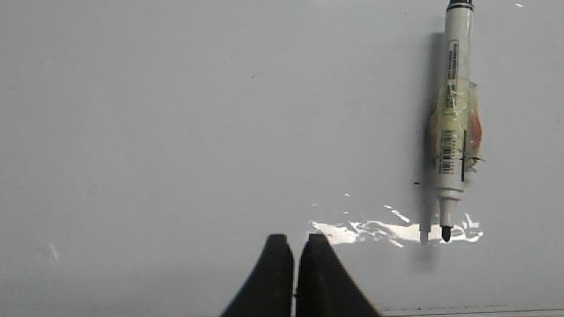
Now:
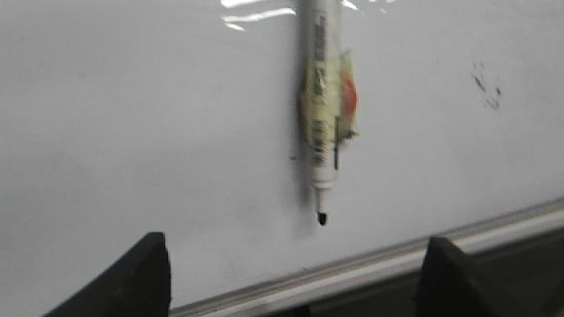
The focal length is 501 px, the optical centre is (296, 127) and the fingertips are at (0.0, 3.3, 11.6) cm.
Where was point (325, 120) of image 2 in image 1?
[455, 130]
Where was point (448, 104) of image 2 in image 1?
out of view
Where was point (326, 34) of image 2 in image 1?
[458, 57]
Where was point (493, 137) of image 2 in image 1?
out of view
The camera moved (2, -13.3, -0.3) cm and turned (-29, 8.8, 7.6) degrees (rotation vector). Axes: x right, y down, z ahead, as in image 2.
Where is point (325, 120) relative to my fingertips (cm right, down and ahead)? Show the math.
Same point in image 1: (455, 130)
Lens distortion: small
Without the rotation = (455, 130) rotated by (29, -8.8, -7.6) degrees = (370, -161)
Shift in y = -161 − 120 = -281 px
Pixels from centre = -161 − 127 = -288 px
Depth = (focal length × move down − pixels from centre × move ahead) ÷ shift = (501 × (-13.3) − (-288) × (-0.3)) ÷ (-281) = (-6663.3 − 86.4) ÷ (-281) = -6749.7 ÷ (-281) = 24.0 cm
Right of the camera = (x − centre x) × depth ÷ focal length = (325 − 296) × 24.0 ÷ 501 = 1.4 cm
Down from the camera = (y − centre y) × depth ÷ focal length = (120 − 127) × 24.0 ÷ 501 = -0.3 cm
From the fingertips = (right, down, depth) − fingertips = (1.4, -0.3, 24.0) − (0.0, 3.3, 11.6) = (1.4, -3.6, 12.4) cm
If I closed now, would that point be between the fingertips? no
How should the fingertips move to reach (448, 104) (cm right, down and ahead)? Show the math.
Same point in image 1: out of view, so can't triangulate
Estimated depth ≈ 27.8 cm
Right of the camera = (x − centre x) × depth ÷ focal length = (448 − 296) × 27.8 ÷ 501 = 8.4 cm
Down from the camera = (y − centre y) × depth ÷ focal length = (104 − 127) × 27.8 ÷ 501 = -1.3 cm
From the fingertips = (right, down, depth) − fingertips = (8.4, -1.3, 27.8) − (0.0, 3.3, 11.6) = (8.4, -4.6, 16.2) cm
If I closed now, would that point be between the fingertips? no
